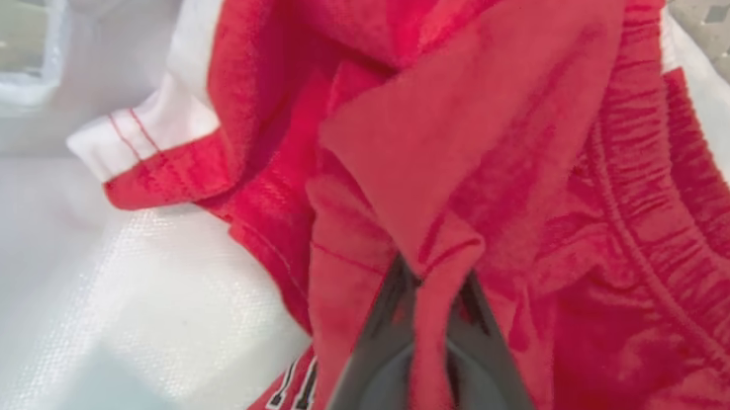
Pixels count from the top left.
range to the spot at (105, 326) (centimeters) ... 15.0
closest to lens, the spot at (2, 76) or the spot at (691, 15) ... spot at (2, 76)
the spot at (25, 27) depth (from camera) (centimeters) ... 10.7
